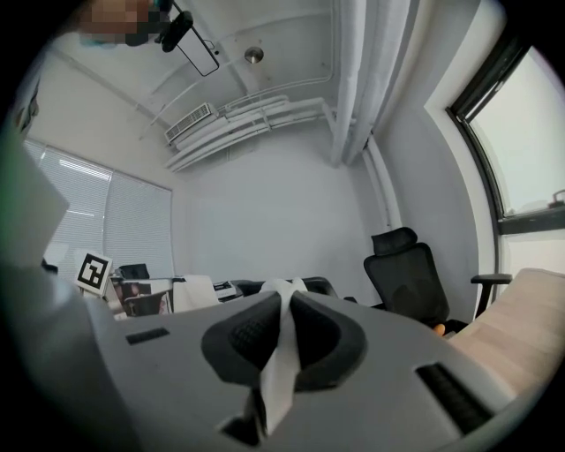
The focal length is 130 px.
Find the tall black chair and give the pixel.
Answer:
[407, 275]

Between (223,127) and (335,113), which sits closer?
(335,113)

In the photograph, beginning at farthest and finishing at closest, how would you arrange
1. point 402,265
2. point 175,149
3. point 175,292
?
point 175,149 > point 402,265 > point 175,292

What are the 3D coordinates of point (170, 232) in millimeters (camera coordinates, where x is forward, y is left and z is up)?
(1906, 2028, -158)

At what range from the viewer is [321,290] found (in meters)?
0.369

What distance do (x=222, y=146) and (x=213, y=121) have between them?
440 millimetres

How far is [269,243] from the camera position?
1807 mm

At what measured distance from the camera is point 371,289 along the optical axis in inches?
57.37

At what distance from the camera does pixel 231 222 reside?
6.460ft

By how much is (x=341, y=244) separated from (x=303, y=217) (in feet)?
1.996

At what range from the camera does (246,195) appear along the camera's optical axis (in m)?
1.976

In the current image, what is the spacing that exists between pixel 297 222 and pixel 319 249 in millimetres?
454

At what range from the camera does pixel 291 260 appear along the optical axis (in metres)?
1.721

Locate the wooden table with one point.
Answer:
[530,309]

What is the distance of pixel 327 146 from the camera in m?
1.816

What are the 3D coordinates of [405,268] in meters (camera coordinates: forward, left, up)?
(0.674, -0.783, -0.297)

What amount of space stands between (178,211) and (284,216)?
2.027 m

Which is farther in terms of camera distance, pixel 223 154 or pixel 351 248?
pixel 223 154

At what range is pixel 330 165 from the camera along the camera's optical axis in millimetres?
1768
